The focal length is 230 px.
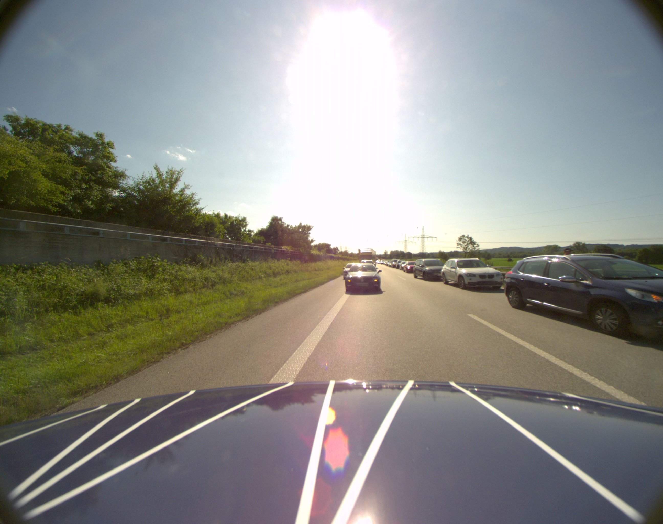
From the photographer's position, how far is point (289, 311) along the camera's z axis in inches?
323

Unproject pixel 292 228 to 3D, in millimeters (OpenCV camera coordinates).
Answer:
(-5188, -4706, 29975)

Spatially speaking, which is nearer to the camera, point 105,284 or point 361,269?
point 105,284

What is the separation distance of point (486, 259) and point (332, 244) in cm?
3460

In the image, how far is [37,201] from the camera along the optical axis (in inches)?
231

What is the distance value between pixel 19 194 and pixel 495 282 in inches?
629

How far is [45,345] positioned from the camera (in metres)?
4.59

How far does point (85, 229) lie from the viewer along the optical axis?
725 centimetres

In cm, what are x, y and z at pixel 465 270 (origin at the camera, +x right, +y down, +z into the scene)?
(683, 30, 1202)

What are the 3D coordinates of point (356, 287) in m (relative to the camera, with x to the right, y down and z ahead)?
(1.11, 1.08, 11.03)

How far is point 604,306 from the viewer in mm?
4481

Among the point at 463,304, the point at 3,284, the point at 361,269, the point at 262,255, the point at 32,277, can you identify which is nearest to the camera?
the point at 3,284

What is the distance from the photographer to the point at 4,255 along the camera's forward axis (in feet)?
18.5

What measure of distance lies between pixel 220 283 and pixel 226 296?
138 centimetres

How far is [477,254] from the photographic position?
202ft

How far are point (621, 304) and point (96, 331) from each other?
425 inches

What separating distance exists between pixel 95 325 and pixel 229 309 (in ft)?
10.6

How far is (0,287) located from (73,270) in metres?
2.10

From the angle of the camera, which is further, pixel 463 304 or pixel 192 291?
pixel 192 291

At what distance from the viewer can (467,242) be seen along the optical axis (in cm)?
6574

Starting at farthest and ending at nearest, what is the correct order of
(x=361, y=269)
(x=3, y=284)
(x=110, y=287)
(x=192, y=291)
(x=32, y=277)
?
(x=361, y=269) → (x=192, y=291) → (x=110, y=287) → (x=32, y=277) → (x=3, y=284)

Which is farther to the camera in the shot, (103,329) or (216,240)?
(216,240)

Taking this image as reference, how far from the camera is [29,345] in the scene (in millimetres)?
4449
